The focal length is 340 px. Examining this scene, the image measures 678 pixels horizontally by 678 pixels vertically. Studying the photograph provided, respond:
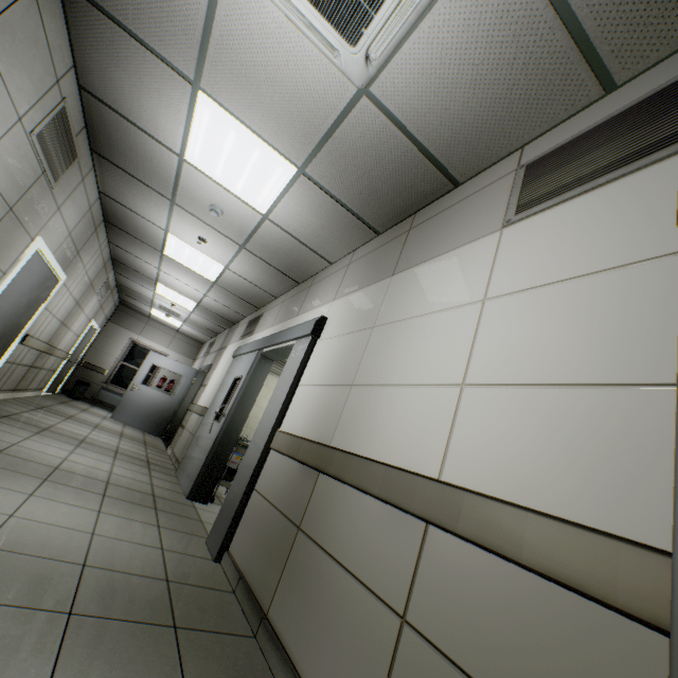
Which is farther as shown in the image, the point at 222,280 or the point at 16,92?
the point at 222,280

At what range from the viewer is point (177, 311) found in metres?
9.44

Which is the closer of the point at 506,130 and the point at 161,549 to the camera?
the point at 506,130

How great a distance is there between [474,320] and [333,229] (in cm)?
231

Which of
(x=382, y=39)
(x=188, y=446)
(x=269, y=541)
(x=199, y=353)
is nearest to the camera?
(x=382, y=39)

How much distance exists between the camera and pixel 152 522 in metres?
3.08

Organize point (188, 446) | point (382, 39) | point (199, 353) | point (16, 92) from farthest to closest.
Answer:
point (199, 353), point (188, 446), point (16, 92), point (382, 39)

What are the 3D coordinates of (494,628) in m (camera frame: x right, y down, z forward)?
(0.49, 0.92, 1.08)

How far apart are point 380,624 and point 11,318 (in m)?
5.72

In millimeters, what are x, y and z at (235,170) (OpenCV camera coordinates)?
(-1039, -1700, 3410)

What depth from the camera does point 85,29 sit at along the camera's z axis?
2.60 m

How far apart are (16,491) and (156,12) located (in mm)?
3622

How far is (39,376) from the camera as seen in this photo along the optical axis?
24.4 feet

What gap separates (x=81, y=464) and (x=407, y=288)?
4.24 m

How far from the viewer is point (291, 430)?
9.75ft

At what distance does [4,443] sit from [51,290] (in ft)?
8.74

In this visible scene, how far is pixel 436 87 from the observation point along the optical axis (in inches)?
81.7

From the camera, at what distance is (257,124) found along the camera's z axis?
2.81 metres

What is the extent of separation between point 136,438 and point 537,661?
8.54 meters

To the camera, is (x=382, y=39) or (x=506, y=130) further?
(x=506, y=130)

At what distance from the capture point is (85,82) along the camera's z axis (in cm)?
308

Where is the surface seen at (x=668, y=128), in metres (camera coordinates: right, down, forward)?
(1.39, -0.88, 1.42)

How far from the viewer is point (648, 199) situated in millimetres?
1354
